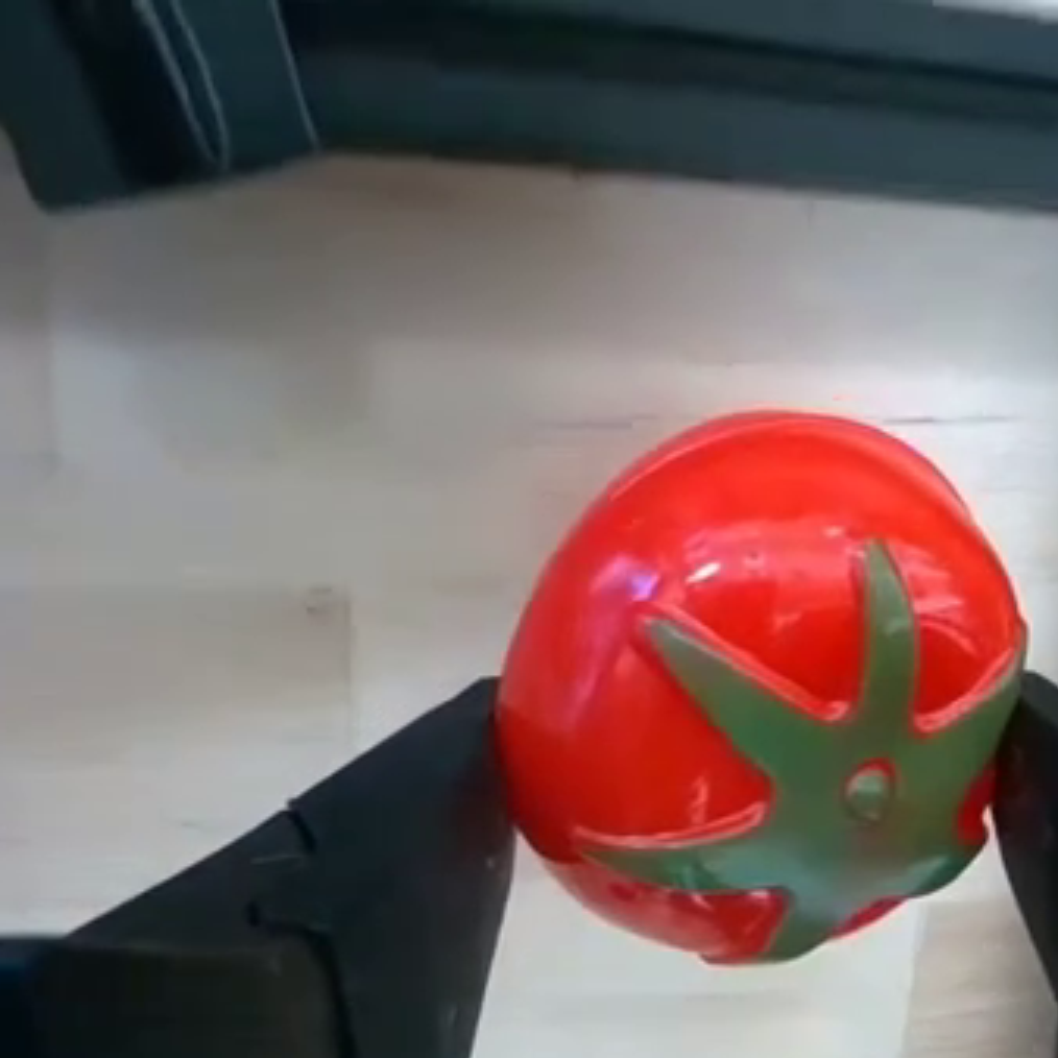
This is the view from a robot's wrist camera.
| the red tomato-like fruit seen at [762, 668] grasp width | 4.4 centimeters |
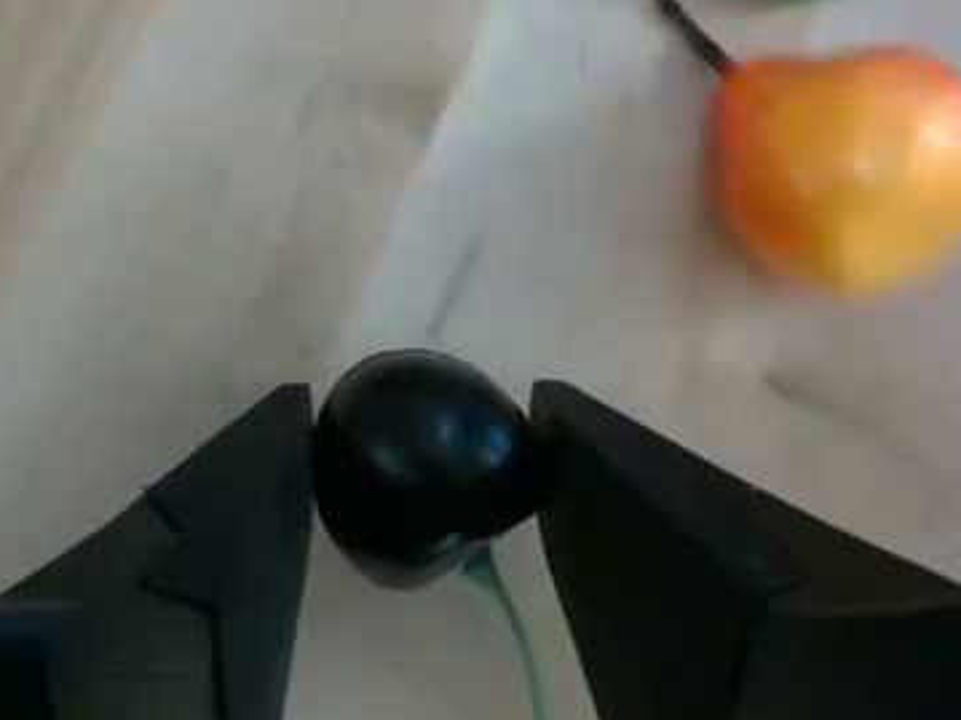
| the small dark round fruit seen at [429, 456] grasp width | 2.5 centimeters |
